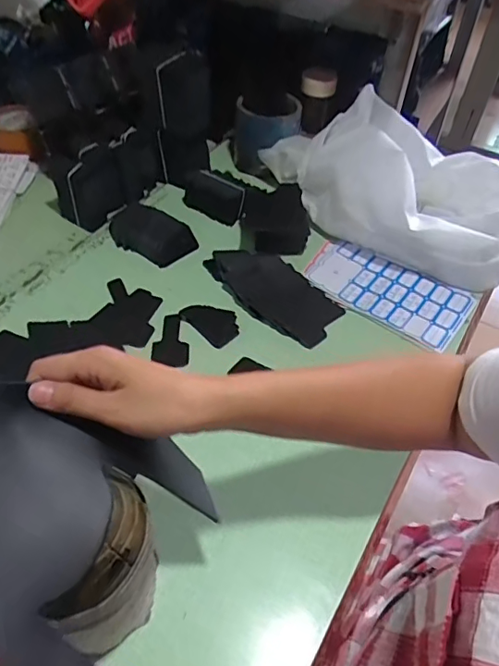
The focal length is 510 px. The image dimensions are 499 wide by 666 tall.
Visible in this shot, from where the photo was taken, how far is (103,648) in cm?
41.6

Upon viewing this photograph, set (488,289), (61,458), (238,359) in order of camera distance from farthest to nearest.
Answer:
(488,289)
(238,359)
(61,458)

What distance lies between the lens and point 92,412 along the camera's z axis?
33.8 cm

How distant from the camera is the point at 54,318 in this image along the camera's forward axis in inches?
25.72

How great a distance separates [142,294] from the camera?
27.06 inches

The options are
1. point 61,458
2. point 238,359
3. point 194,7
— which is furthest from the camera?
point 194,7

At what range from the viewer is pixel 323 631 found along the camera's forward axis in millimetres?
444

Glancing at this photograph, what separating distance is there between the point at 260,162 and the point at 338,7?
23.7 cm

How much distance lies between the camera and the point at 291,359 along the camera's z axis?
63.4cm

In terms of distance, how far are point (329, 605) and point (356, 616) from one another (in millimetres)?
25

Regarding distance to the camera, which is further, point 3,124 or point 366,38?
point 3,124

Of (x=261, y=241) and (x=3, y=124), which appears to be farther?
(x=3, y=124)

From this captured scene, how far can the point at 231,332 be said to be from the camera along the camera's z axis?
0.643 metres

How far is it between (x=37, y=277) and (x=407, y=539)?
552mm

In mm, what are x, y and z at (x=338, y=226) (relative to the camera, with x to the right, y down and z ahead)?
(130, -155, 747)

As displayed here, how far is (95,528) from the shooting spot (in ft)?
1.089

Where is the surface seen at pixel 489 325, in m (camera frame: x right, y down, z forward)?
(0.794, -0.026, 1.702)

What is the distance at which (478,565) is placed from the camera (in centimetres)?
24.2

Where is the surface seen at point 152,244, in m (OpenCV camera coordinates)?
(-0.139, -0.126, 0.735)

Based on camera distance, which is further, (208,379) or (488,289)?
(488,289)

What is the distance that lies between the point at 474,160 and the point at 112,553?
73.2 cm

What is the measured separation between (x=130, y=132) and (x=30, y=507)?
622 mm

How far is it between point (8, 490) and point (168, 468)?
0.117m
